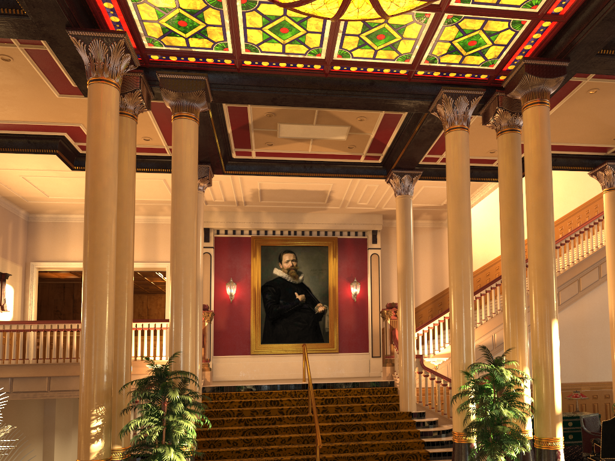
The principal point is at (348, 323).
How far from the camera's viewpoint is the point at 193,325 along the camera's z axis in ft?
23.0

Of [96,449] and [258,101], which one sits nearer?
[96,449]

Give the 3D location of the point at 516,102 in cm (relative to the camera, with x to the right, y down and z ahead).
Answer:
(243, -327, 773)

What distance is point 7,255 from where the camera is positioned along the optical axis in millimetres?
13512

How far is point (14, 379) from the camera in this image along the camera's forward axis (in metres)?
10.8

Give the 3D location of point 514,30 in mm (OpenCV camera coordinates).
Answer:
(2091, -3794, 6753)

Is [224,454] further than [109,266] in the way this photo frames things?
Yes

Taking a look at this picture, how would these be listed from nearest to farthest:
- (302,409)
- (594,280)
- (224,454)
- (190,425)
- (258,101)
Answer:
1. (190,425)
2. (258,101)
3. (224,454)
4. (302,409)
5. (594,280)

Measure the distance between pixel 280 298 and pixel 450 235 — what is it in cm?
833

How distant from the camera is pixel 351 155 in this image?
10755 millimetres

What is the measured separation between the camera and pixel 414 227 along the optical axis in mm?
16234

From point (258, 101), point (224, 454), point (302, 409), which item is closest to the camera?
point (258, 101)

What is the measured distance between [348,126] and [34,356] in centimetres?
786

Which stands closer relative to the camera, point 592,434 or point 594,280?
point 592,434

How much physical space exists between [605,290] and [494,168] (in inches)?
169

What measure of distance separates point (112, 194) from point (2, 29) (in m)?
2.25

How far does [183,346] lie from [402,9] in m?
4.80

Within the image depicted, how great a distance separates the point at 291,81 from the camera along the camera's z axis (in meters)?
7.62

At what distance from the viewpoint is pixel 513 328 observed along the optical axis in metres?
7.62

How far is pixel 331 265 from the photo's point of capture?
609 inches

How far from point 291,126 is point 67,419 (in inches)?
496

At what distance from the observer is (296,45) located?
6.96 m

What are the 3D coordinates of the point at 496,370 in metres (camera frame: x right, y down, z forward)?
(1.84, 0.58, 6.45)
